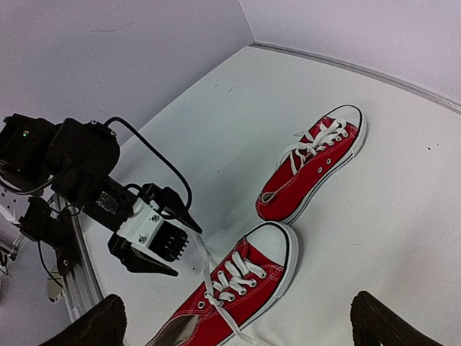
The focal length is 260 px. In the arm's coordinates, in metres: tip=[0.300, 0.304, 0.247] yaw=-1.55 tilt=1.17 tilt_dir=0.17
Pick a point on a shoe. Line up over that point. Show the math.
Shoe: pixel (326, 147)
Going straight down, the gripper lands at: (309, 338)
Error right in the picture: about 0.067 m
Error up in the picture: about 0.248 m
Picture right, in the arm's axes = (cos(yaw), sin(yaw)) = (cos(-1.55), sin(-1.55)) = (0.021, -1.000)
Picture up, in the arm's axes = (-sin(yaw), cos(yaw)) = (1.000, 0.021)
Move = error right * picture right + error up * picture up = 0.067 * (0.021, -1.000) + 0.248 * (1.000, 0.021) = (0.249, -0.062) m
Target = tip + move = (0.300, 0.304) + (0.249, -0.062) = (0.549, 0.242) m
Distance to move = sqrt(0.249^2 + (-0.062)^2) = 0.257 m
Lined up before the move (within 0.02 m)? 0.257 >= 0.02, so no
